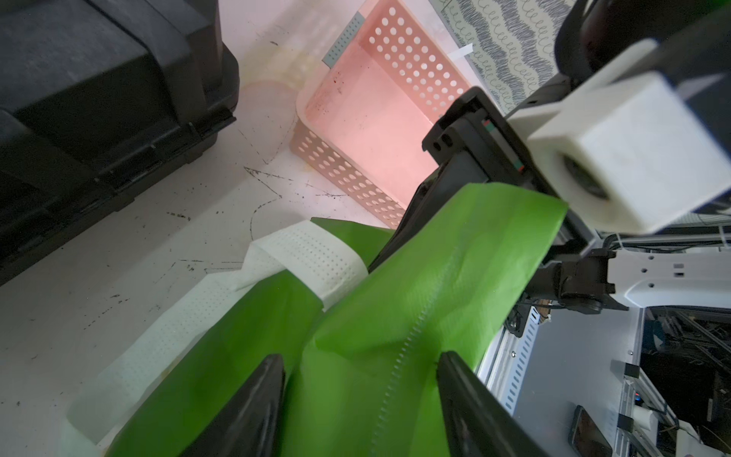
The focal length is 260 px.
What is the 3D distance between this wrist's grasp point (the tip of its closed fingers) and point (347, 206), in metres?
0.257

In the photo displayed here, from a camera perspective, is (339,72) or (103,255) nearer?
(103,255)

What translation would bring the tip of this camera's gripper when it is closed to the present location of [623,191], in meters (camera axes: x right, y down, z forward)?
(0.066, -0.058, -0.031)

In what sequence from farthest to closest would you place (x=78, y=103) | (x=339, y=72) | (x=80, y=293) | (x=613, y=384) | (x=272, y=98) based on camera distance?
(x=613, y=384) > (x=339, y=72) > (x=272, y=98) > (x=80, y=293) > (x=78, y=103)

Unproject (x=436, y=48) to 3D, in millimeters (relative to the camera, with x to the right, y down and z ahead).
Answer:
(98, -212, 333)

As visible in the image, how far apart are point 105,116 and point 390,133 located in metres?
0.321

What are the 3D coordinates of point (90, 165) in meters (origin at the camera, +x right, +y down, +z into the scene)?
(-0.145, -0.028, 0.137)

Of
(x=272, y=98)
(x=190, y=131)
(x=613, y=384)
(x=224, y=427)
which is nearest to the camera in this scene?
(x=224, y=427)

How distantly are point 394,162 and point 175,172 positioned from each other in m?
0.270

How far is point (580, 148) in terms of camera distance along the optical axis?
65 mm

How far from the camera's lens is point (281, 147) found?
30.7 centimetres

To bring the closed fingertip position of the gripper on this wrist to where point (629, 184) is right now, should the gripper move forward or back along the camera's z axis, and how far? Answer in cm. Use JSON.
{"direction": "back", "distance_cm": 3.3}

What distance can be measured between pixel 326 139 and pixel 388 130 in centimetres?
16.3

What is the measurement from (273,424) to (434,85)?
40.8 cm

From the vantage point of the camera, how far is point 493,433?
0.056m

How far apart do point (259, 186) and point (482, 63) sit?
55.0 centimetres

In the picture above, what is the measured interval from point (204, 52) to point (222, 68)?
0.030m

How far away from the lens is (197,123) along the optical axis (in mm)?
174

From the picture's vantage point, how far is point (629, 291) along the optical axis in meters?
0.334

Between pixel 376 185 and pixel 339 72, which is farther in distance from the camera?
pixel 339 72

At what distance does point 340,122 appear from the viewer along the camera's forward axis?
34.8 cm

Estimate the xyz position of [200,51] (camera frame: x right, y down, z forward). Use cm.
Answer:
(-8.4, -8.4, 13.5)

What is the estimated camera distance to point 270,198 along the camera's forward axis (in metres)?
0.295

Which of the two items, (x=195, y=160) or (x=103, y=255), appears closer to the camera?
(x=103, y=255)

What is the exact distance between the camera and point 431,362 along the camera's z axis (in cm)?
8.6

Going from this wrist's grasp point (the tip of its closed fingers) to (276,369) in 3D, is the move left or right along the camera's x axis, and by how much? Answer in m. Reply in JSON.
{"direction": "left", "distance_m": 0.028}

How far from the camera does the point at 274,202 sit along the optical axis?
297mm
